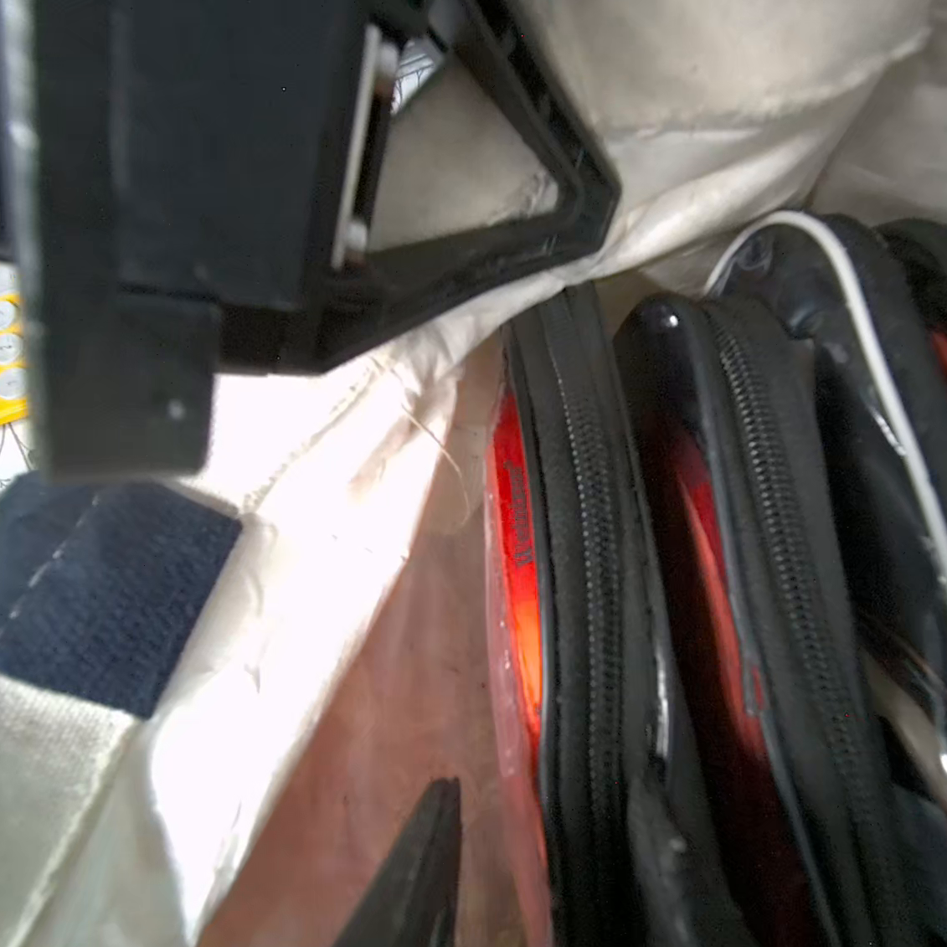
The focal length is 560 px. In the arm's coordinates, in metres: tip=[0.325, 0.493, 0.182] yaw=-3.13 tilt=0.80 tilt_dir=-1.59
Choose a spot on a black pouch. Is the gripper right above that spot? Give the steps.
Black pouch: at (634, 926)
Going straight down, the gripper lands at: (556, 815)
Gap right in the picture ≈ 0.011 m
Gap up in the picture ≈ -0.013 m
Picture right, in the arm's axes = (cos(yaw), sin(yaw)) = (cos(-3.13), sin(-3.13)) = (-1.000, -0.012)
Picture up, in the arm's axes = (-sin(yaw), cos(yaw)) = (0.012, -1.000)
Move = gap right · picture right + gap up · picture up = 0.011 · (-1.000, -0.012) + (-0.013) · (0.012, -1.000) = (-0.011, 0.013) m
Target = tip + move = (0.325, 0.493) + (-0.011, 0.013) = (0.314, 0.506) m
Distance to move = √((-0.011)² + 0.013²) = 0.017 m
Lined up (within 0.02 m)? 0.017 < 0.02, so yes
